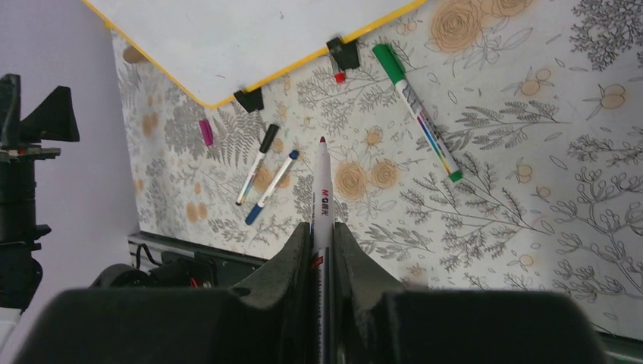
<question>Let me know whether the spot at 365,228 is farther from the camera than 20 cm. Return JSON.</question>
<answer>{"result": true}</answer>
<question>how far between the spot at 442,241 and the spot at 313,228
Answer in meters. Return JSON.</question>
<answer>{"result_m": 0.194}</answer>
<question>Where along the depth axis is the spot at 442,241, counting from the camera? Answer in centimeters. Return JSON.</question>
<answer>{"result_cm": 29.3}</answer>
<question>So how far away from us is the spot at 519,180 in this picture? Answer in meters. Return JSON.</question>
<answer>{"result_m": 0.247}</answer>
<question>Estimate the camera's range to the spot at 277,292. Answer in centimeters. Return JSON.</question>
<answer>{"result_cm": 6.9}</answer>
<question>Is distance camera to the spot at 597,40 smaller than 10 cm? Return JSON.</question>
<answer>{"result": false}</answer>
